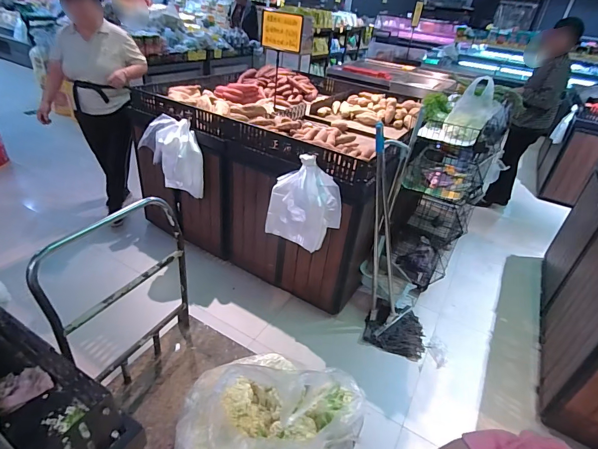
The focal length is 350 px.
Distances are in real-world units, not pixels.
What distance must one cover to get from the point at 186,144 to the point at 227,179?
0.31 m

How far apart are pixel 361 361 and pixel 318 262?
612 millimetres

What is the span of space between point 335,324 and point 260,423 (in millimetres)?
1008

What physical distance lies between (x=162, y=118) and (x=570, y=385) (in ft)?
8.16

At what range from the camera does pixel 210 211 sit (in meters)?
2.37

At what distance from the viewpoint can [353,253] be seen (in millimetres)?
1881

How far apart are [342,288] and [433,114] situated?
1.22 m

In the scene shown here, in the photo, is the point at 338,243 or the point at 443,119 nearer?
the point at 338,243

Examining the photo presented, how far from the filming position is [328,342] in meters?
2.07

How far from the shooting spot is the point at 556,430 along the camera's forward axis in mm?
1661

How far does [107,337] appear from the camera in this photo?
1898 millimetres

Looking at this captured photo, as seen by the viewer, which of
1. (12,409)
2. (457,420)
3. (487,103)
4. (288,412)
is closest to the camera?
(12,409)

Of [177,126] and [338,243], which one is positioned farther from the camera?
[177,126]

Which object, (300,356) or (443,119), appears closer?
(300,356)

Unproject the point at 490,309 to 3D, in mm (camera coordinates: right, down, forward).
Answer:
(1317, 586, 2446)

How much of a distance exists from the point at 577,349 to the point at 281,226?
1.45m

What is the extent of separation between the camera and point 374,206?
5.905 ft

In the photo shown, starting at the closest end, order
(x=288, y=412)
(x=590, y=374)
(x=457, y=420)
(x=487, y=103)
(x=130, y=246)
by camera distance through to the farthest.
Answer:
(x=288, y=412)
(x=590, y=374)
(x=457, y=420)
(x=487, y=103)
(x=130, y=246)

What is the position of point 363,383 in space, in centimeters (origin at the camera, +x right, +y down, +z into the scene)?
(33.1, 81.7, 182.0)

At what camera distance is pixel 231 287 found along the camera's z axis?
2286 millimetres

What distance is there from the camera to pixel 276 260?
85.17 inches

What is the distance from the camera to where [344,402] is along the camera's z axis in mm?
1253

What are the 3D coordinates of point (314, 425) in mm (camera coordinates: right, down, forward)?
(52, 688, 1215)
